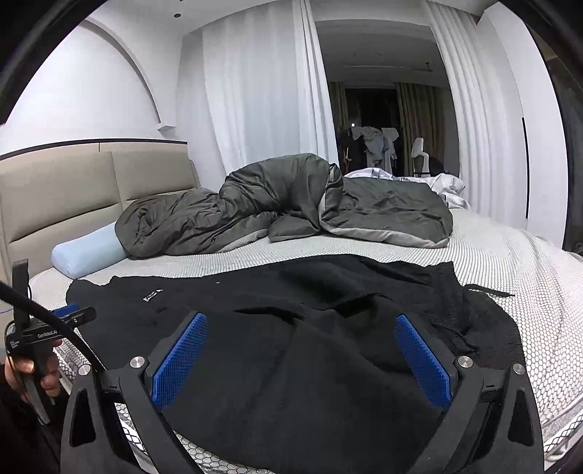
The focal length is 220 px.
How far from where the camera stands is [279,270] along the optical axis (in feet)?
1.507

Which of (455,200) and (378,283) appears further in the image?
(455,200)

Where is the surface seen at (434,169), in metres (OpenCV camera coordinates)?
(1.667, -0.958, 2.285)

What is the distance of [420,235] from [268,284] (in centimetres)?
47.6

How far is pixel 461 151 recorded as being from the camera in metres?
1.520

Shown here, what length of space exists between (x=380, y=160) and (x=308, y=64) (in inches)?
97.64

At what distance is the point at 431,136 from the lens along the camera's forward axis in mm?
3500

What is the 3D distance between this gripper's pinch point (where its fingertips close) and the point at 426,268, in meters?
0.347

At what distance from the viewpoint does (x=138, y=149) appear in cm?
132.6

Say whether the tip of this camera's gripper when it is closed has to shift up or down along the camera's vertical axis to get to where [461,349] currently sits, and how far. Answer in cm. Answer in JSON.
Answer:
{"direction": "down", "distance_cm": 7.7}

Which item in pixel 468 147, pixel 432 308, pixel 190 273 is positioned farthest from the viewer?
pixel 468 147

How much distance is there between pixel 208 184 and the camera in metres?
2.151

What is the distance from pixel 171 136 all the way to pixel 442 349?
8.662ft

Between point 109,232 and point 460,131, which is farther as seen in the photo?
point 460,131

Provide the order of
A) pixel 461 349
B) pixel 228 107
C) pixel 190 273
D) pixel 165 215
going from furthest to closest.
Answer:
pixel 228 107, pixel 165 215, pixel 190 273, pixel 461 349

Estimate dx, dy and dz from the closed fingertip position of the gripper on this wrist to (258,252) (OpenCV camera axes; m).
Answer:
(-0.135, -0.019, 0.592)

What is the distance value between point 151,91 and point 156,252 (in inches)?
75.15

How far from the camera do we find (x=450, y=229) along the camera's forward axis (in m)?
0.671

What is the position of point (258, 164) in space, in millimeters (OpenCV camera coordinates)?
(-200, -408, 1046)

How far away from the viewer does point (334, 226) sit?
2.625 feet

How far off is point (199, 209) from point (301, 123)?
1424mm

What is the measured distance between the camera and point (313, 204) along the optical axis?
865mm

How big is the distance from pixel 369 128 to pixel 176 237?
4174 millimetres

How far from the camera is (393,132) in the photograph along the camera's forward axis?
3693 millimetres

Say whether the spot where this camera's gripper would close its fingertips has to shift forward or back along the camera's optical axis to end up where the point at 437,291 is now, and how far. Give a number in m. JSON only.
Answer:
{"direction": "forward", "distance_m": 0.172}

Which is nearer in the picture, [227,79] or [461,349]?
[461,349]

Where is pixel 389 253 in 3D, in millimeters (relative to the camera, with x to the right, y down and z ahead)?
(251, 19, 588)
